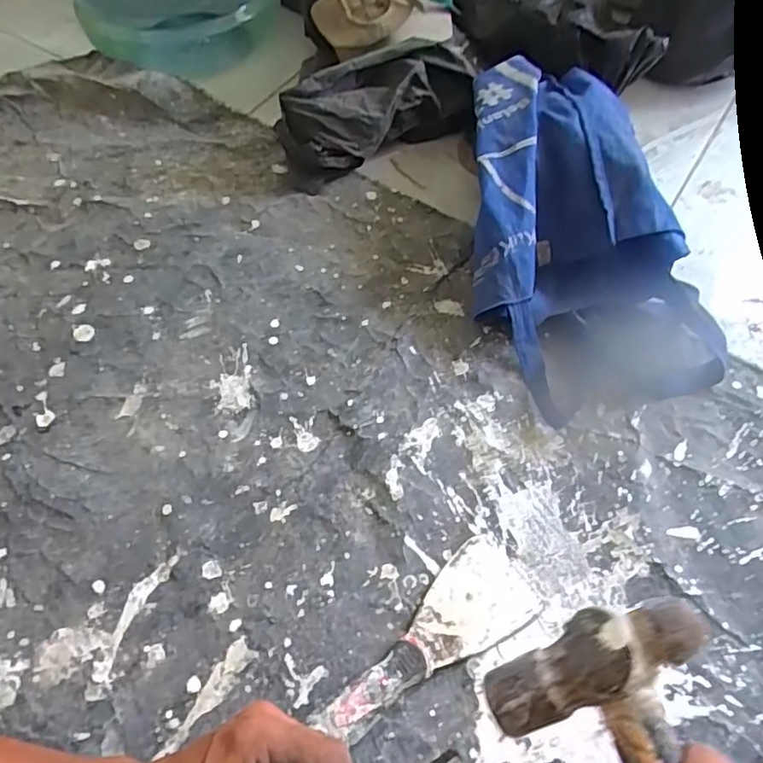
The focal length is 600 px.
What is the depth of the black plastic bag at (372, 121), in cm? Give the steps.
Edges: (281, 146), (474, 65)
True span ≈ 23.6 cm
Apparent span = √((474 - 281)² + (146 - 65)²) = 209 px
Distance from the camera = focal length × true span / apparent span = 600 × 23.6 / 209 = 67.8 cm
